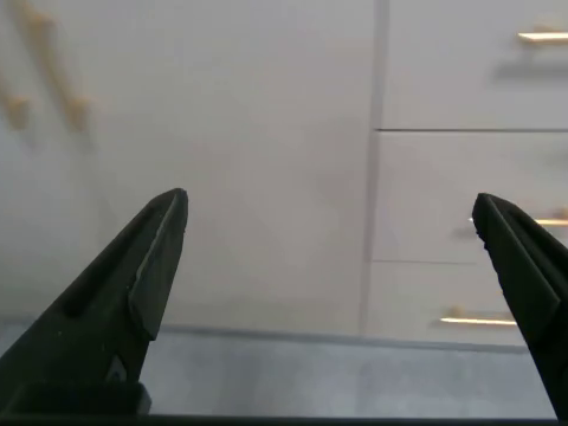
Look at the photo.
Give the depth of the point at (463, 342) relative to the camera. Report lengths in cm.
Roughly 76.5 cm from the viewpoint.
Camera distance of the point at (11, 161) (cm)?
Estimated at 71.5 cm.
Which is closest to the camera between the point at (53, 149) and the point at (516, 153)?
Closer: the point at (516, 153)
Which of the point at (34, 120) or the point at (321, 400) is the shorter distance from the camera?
The point at (34, 120) is closest.
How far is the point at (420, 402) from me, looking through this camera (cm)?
It's 72.4 cm away.
